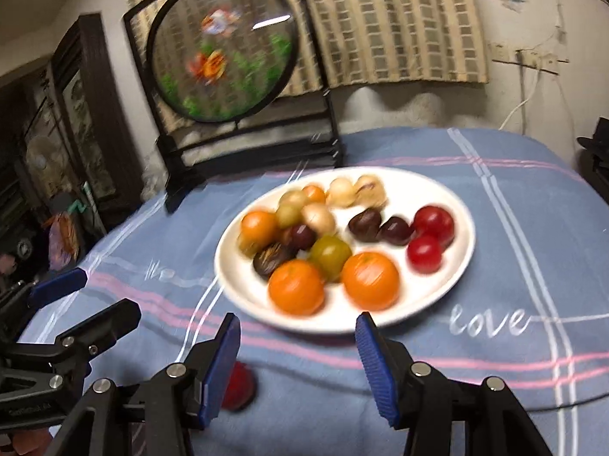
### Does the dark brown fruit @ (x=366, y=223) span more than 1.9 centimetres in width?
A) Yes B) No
A

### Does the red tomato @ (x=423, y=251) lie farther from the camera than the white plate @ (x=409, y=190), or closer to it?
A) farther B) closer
B

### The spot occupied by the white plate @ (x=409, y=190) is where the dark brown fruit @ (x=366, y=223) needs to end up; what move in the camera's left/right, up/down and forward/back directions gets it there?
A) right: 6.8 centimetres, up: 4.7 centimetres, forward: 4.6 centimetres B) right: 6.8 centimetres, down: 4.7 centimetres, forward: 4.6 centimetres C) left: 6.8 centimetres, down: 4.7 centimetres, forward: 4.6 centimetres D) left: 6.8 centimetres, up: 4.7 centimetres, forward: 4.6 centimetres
A

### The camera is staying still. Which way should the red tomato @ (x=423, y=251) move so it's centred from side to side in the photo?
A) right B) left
B

